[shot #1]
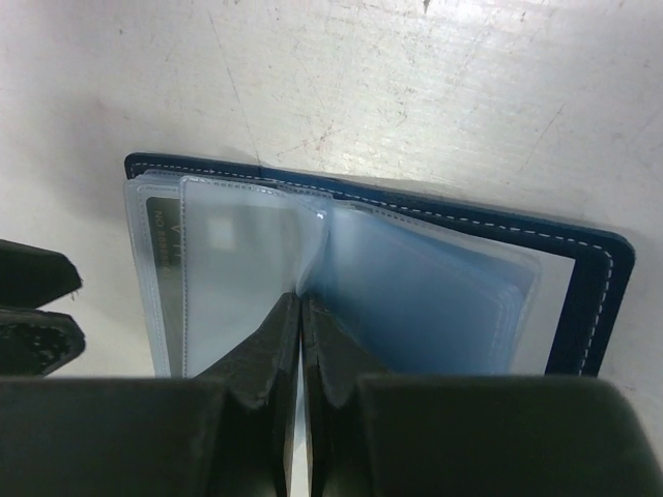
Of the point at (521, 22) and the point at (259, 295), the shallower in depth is the point at (521, 22).
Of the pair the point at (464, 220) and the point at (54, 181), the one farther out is the point at (54, 181).
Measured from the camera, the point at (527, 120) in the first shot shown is 10 centimeters away.
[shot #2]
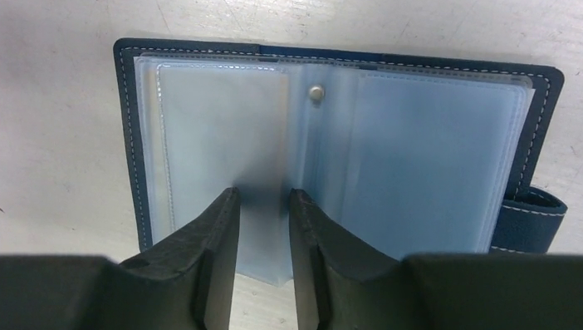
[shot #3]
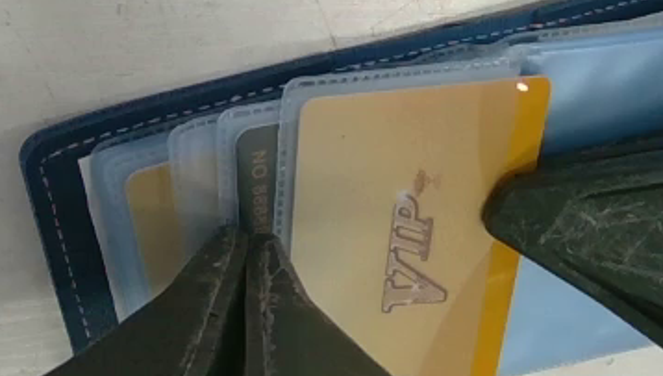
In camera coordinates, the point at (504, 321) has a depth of 19 centimeters.
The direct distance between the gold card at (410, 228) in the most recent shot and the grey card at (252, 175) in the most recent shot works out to 4 centimeters.
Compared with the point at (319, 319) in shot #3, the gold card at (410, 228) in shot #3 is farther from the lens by 7 centimeters.
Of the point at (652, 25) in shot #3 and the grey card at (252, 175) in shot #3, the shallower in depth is the grey card at (252, 175) in shot #3.
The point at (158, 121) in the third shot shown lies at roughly 14 centimeters from the camera.
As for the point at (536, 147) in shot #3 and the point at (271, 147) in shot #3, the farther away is the point at (536, 147) in shot #3.
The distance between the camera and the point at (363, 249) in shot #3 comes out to 17 centimeters.
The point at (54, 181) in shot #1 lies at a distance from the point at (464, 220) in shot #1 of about 18 centimeters.
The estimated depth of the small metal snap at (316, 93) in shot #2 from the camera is 13 centimeters.
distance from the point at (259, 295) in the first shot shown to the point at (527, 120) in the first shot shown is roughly 10 centimeters
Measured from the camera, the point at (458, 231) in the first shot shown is 12 centimeters away.
